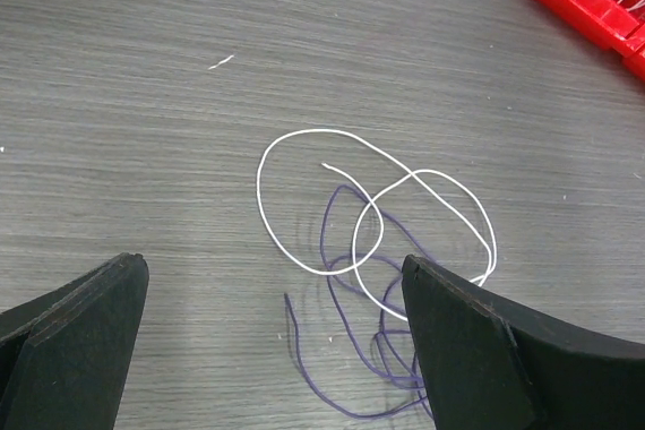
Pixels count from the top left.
1. Distance the end effector must still advance to come level with the red tray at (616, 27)? Roughly is fine.
The red tray is 31 centimetres ahead.
2. Estimate how far the red tray sits to the left or right of the gripper tips. Roughly is fine.
It comes to 31 centimetres to the right.
